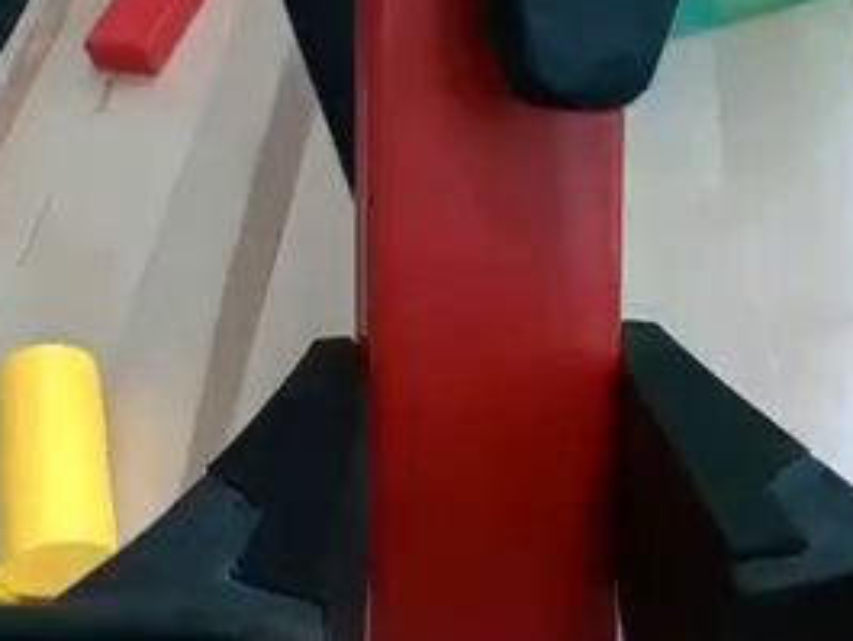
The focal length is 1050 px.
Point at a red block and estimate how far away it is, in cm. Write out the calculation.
Position in the image: (494, 191)
Edges: (362, 285), (619, 285)
Size in the image = 619 - 362 = 257 px
Real size ≈ 2.4 cm
Distance from the camera = focal length × real size / size in the image = 1050 × 2.4 / 257 = 9.8 cm
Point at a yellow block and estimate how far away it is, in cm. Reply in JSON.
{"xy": [56, 513], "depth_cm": 25.6}
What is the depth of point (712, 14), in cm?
34.6
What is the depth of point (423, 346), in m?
0.098
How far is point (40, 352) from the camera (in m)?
0.288
